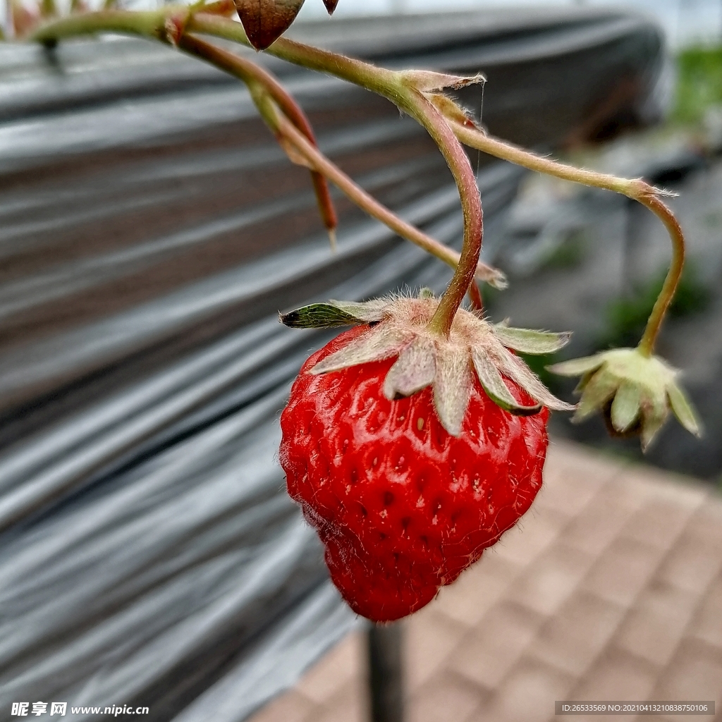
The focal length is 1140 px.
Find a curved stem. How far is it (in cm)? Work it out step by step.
Pixel: (468, 209)
Edge pixels: (422, 94), (450, 331)
Size in the image = sqrt((450 - 422)^2 + (331 - 94)^2) = 239 px
Actual size: about 2.4 cm
Depth = focal length * actual size / size in the image = 1140 * 2.4 / 239 = 11.4 cm
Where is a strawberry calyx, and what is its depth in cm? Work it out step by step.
Pixel: (437, 352)
Edge pixels: (280, 316), (573, 407)
Size in the image = sqrt((573 - 280)^2 + (407 - 316)^2) = 307 px
Actual size: about 3.5 cm
Depth = focal length * actual size / size in the image = 1140 * 3.5 / 307 = 13.0 cm
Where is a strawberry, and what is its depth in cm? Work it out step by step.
Pixel: (407, 461)
Edge pixels: (396, 301), (414, 610)
Size in the image = sqrt((414 - 396)^2 + (610 - 301)^2) = 310 px
Actual size: about 3.7 cm
Depth = focal length * actual size / size in the image = 1140 * 3.7 / 310 = 13.6 cm
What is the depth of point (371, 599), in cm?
14.0
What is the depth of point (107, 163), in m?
0.18
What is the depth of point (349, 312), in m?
0.13
